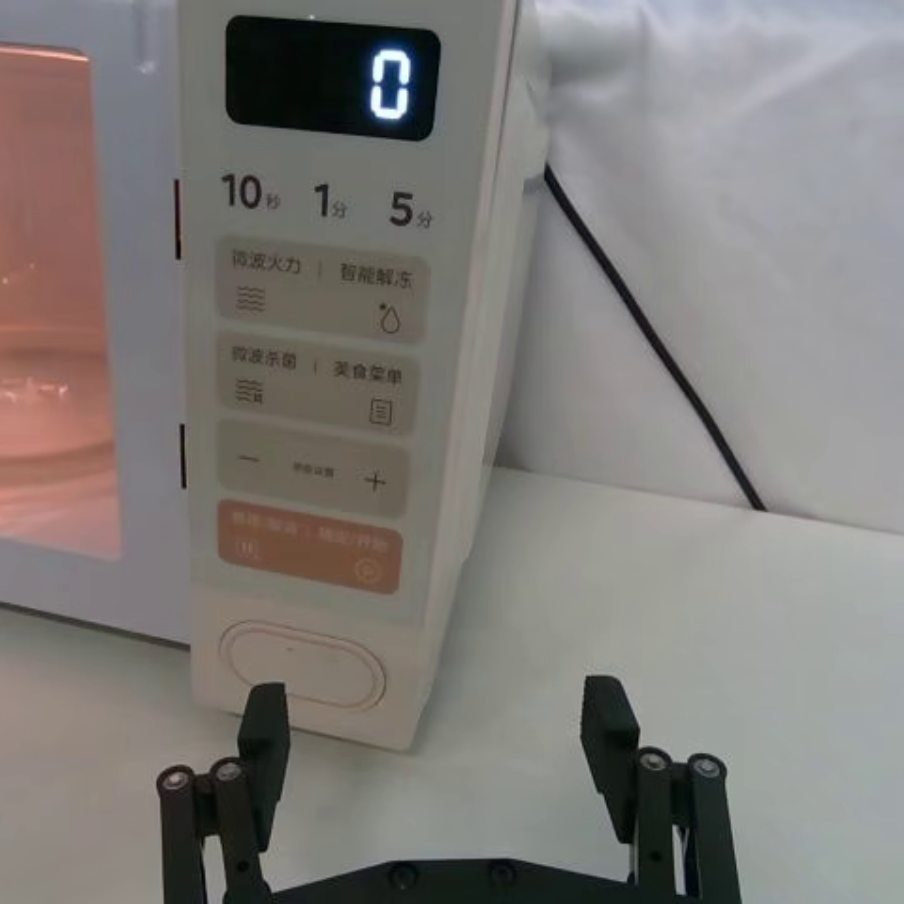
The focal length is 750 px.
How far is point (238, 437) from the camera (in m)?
0.216
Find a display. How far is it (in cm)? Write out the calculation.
Location: (332, 78)
Opposite edges: (227, 68), (437, 86)
Apparent size = sqrt((437 - 227)^2 + (86 - 68)^2) = 211 px
True size: about 5.1 cm
Depth = focal length * true size / apparent size = 750 * 5.1 / 211 = 18.1 cm
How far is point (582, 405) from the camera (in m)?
0.489
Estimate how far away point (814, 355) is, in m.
0.435
